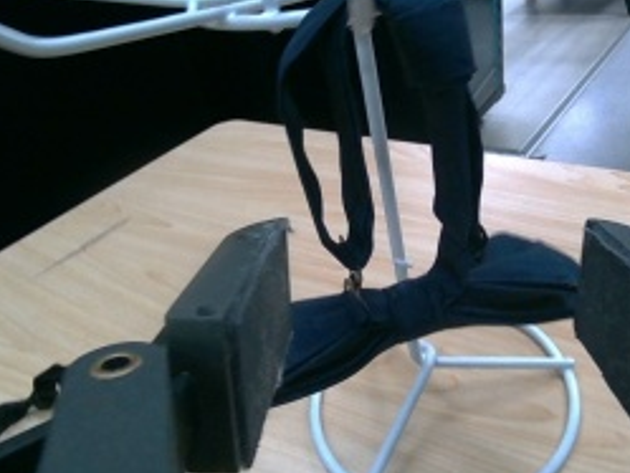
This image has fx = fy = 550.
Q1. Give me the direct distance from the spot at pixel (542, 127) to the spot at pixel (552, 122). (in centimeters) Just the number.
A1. 4.6

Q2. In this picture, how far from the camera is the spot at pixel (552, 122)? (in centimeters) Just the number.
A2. 186.1

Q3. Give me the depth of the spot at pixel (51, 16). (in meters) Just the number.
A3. 1.115

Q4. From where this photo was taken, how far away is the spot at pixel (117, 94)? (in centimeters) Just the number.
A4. 126.1

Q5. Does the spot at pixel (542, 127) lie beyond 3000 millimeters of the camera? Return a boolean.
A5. false

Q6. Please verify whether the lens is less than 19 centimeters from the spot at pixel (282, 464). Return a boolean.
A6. false

